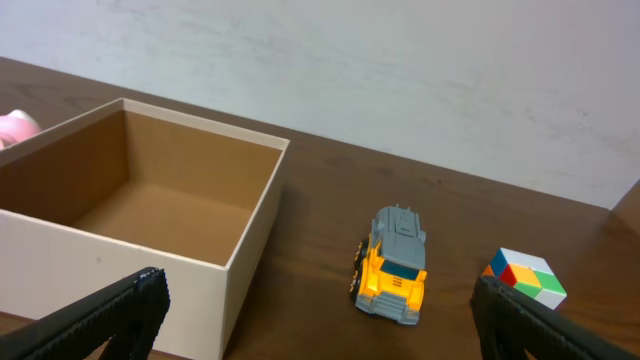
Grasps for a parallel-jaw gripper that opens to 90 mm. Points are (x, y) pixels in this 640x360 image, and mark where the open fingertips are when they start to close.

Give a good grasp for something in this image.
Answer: [[347, 245], [436, 271]]

